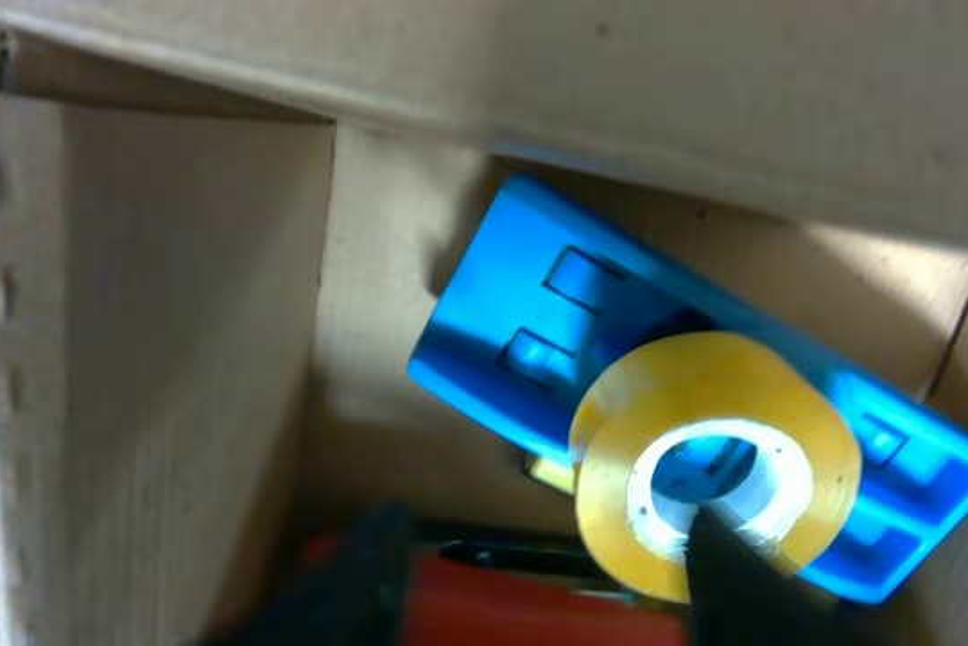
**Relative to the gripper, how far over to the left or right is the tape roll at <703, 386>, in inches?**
1.2 to the right

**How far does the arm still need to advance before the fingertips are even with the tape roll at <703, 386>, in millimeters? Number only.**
20

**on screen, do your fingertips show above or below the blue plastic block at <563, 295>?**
below

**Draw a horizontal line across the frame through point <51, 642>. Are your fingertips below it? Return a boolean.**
false

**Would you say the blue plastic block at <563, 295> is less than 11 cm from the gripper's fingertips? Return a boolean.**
true

